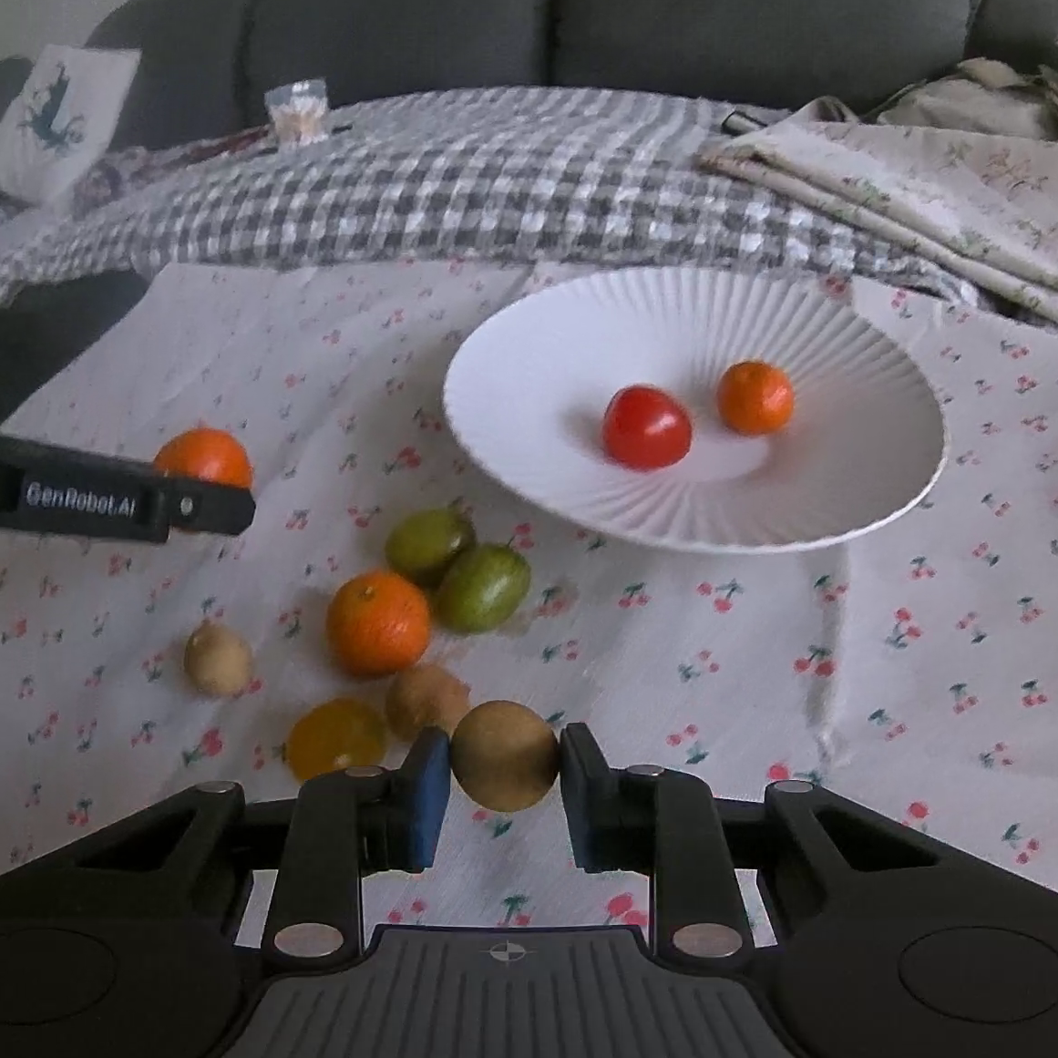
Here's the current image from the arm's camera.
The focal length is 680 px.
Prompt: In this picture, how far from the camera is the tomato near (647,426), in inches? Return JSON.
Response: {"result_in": 10.3}

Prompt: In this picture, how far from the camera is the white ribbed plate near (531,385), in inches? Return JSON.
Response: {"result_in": 11.8}

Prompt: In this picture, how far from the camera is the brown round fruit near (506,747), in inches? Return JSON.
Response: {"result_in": 5.1}

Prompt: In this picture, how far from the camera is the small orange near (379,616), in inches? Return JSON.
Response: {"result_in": 8.8}

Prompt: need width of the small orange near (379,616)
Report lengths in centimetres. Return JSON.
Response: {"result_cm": 3.6}

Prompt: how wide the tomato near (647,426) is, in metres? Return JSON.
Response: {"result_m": 0.037}

